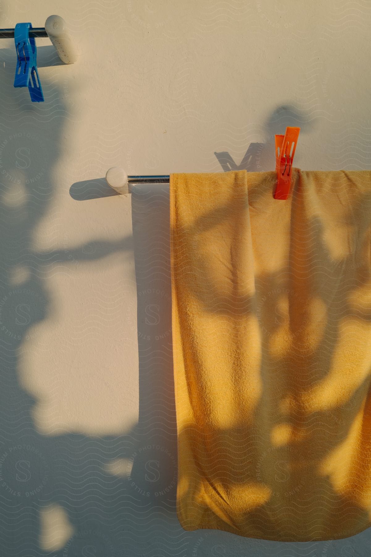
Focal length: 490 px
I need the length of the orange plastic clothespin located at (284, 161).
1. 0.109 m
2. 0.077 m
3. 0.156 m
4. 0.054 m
2
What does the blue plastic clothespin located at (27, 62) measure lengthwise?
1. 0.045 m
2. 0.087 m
2
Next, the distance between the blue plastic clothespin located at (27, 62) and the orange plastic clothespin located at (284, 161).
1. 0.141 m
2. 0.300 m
2
